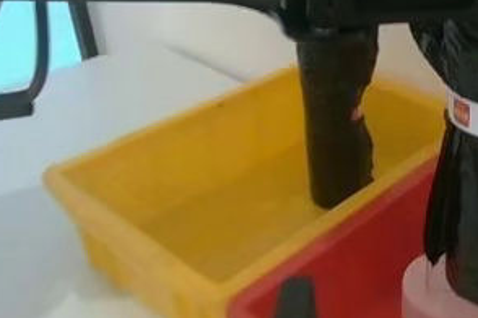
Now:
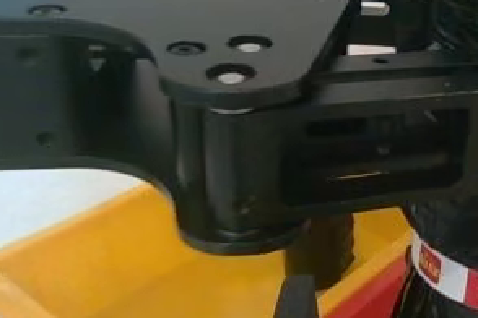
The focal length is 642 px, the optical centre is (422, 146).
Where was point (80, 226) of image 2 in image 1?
[129, 143]
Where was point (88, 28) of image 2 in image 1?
out of view
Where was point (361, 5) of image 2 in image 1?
out of view
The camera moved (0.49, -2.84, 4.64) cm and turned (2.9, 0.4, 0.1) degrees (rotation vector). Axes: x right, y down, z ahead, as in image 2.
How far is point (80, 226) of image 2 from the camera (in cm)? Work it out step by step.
Same point in image 1: (129, 143)
Lens distortion: small
Corrected for the turn = (129, 143) rotated by (-2.9, -0.4, -0.1) degrees = (123, 176)
Parallax in y = 176 − 226 = -50 px
Pixels from centre = 176 − 146 = 30 px
Depth = (focal length × move down − pixels from centre × move ahead) ÷ parallax = (642 × (-2.84) − 30 × 4.64) ÷ (-50) = (-1823.28 − 139.2) ÷ (-50) = -1962.48 ÷ (-50) = 39.2 cm
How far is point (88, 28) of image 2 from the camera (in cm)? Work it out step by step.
Same point in image 1: out of view, so can't triangulate
Depth by eye ≈ 10.3 cm
